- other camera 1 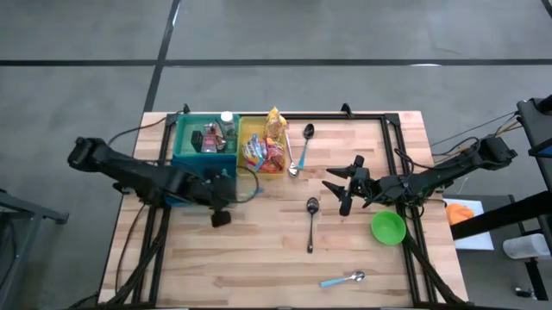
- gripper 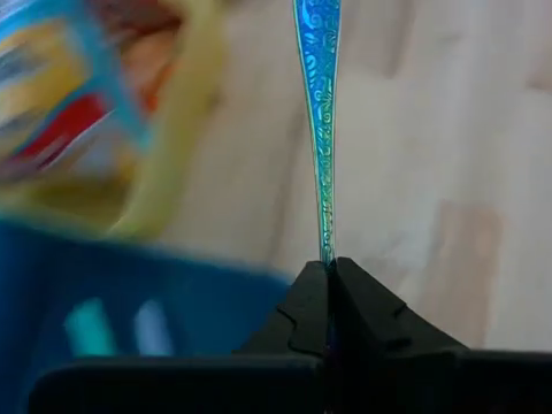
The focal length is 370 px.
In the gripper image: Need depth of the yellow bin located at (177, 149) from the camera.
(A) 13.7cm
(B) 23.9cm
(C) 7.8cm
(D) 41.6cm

(B)

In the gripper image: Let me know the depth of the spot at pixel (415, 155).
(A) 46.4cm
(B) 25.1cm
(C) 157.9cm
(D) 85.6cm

(B)

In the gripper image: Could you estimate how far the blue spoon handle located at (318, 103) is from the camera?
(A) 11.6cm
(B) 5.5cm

(A)

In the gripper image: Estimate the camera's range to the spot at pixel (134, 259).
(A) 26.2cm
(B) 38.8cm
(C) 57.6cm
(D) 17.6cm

(A)

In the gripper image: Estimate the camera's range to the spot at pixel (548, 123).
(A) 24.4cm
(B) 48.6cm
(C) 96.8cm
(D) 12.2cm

(A)

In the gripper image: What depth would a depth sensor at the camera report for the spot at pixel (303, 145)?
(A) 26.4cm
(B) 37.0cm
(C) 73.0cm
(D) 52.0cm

(A)

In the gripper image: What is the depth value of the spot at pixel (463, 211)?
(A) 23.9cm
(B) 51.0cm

(A)

